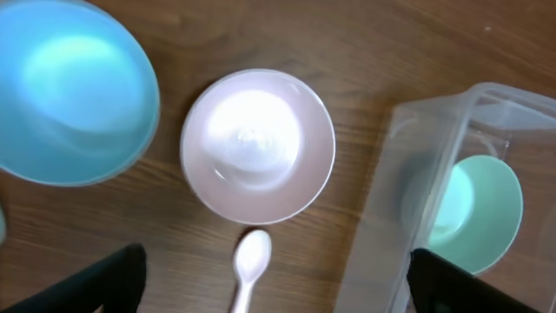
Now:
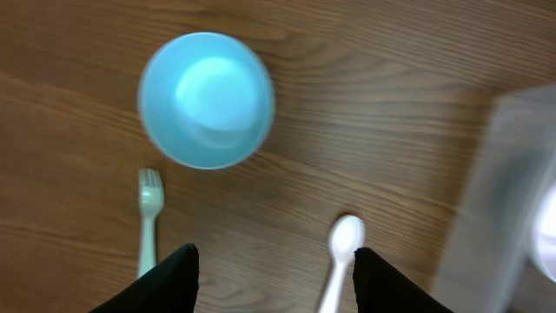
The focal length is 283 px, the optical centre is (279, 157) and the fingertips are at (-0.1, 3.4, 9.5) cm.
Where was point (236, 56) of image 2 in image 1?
[113, 37]
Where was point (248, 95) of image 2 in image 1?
[129, 88]
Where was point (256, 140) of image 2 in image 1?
[141, 144]
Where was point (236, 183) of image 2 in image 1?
[114, 199]
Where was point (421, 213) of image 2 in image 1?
[329, 222]
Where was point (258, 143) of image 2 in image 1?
[144, 147]
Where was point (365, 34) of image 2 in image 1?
[272, 30]
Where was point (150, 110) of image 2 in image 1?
out of view
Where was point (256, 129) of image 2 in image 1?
[141, 133]
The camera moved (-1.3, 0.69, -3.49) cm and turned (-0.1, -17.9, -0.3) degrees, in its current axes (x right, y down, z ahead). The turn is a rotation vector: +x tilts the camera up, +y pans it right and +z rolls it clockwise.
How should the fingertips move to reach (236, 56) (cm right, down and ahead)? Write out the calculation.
Match in image 1: (113, 37)
Lens distortion: small, but there's too little parallax to triangulate reliably
Depth by eye ≈ 27.7 cm
Right of the camera = (x − centre x) × depth / focal length = (236 − 279) × 27.7 / 283 = -4.2 cm
Down from the camera = (y − centre y) × depth / focal length = (56 − 157) × 27.7 / 283 = -9.9 cm
From the fingertips = (right, down, depth) − fingertips = (-4.2, -9.9, 27.7) − (-0.1, 3.4, 9.5) = (-4.1, -13.3, 18.2) cm
If I closed now, would that point be between the fingertips? no
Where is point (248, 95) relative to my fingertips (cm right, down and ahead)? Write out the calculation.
Match in image 1: (129, 88)
Lens distortion: small
With the camera's turn undone = (129, 88) rotated by (0.1, 17.9, 0.3) degrees = (229, 94)
Shift in x = 229 − 248 = -19 px
Pixels from centre = 229 − 279 = -50 px
Depth = (focal length × move right − pixels from centre × move ahead) / shift = (283 × (-1.3) − (-50) × (-3.49)) / (-19) = (-367.9 − 174.5) / (-19) = -542.4 / (-19) = 28.5 cm
Right of the camera = (x − centre x) × depth / focal length = (248 − 279) × 28.5 / 283 = -3.1 cm
Down from the camera = (y − centre y) × depth / focal length = (95 − 157) × 28.5 / 283 = -6.2 cm
From the fingertips = (right, down, depth) − fingertips = (-3.1, -6.2, 28.5) − (-0.1, 3.4, 9.5) = (-3.0, -9.6, 19.0) cm
If I closed now, would that point be between the fingertips? no
